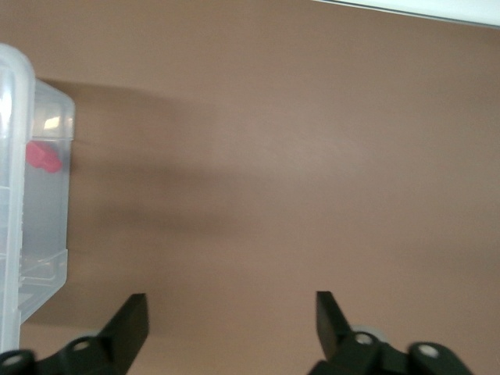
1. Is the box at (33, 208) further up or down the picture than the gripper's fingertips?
up
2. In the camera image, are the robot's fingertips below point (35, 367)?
no
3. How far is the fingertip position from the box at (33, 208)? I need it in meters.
0.449 metres
